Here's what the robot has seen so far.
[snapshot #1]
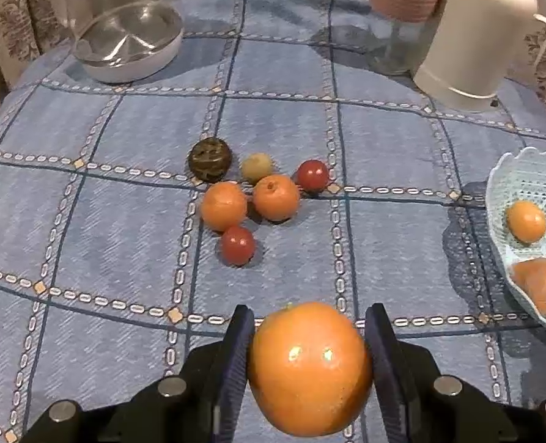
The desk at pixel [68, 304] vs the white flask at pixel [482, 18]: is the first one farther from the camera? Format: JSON {"answer": false}
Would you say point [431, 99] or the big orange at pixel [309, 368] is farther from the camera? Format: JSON {"answer": "point [431, 99]"}
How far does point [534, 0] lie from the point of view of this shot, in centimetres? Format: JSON {"answer_cm": 30.2}
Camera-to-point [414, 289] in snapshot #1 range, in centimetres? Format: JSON {"answer_cm": 29.5}
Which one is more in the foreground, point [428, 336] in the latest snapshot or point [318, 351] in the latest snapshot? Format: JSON {"answer": "point [318, 351] in the latest snapshot"}
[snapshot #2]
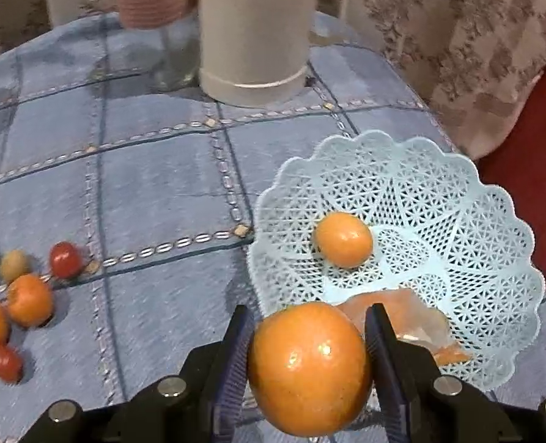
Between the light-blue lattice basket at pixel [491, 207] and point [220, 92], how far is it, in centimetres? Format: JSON {"answer_cm": 29.0}
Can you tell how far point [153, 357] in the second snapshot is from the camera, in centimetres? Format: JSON {"answer_cm": 24.3}
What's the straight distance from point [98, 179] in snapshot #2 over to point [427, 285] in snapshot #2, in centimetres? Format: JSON {"answer_cm": 30.1}
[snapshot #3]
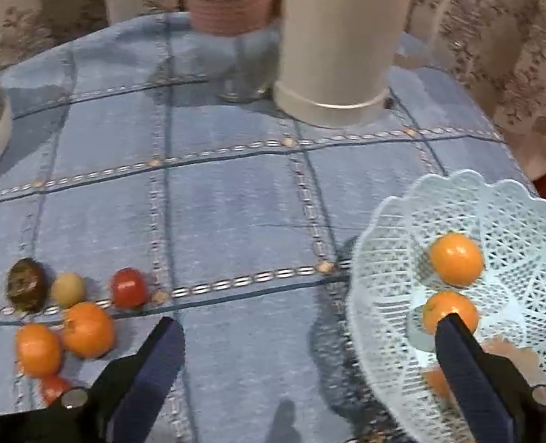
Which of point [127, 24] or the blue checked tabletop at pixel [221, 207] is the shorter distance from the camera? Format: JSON {"answer": "blue checked tabletop at pixel [221, 207]"}
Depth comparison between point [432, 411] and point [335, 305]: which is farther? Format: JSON {"answer": "point [335, 305]"}
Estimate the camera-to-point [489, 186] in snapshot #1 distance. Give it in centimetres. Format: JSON {"answer_cm": 29.5}
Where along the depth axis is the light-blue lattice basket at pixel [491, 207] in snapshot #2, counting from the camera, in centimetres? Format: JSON {"answer_cm": 27.5}
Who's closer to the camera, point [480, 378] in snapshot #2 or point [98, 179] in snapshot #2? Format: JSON {"answer": "point [480, 378] in snapshot #2"}
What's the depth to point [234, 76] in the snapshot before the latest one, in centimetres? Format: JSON {"answer_cm": 36.4}
